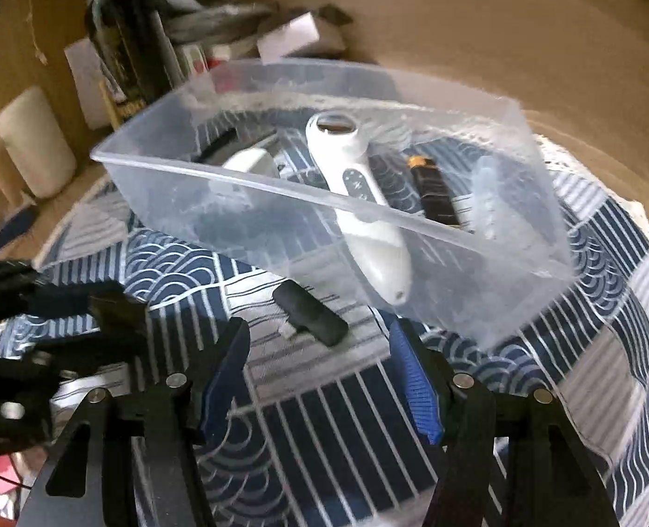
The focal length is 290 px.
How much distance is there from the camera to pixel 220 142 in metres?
0.24

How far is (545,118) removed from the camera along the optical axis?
0.22 m

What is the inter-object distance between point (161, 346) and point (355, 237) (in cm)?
12.1

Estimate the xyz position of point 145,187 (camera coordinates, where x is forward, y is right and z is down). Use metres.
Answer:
(0.136, -0.101, -0.042)

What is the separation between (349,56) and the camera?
0.901 ft

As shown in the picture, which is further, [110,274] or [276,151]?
[276,151]

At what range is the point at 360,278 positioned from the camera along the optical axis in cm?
12.8

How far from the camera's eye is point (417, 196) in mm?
197

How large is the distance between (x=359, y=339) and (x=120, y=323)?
0.369ft

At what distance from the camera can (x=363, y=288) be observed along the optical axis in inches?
5.27

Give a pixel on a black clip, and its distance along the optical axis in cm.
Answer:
(311, 314), 14.3 cm

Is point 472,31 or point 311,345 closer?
point 311,345

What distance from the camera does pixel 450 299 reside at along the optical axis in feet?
0.37

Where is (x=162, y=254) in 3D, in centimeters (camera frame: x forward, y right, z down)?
(17.2, -10.9, -0.6)

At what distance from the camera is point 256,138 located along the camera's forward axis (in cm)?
24.6

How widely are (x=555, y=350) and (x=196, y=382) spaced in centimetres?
18.1

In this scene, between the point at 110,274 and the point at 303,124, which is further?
the point at 303,124

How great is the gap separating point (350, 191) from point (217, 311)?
0.340 feet
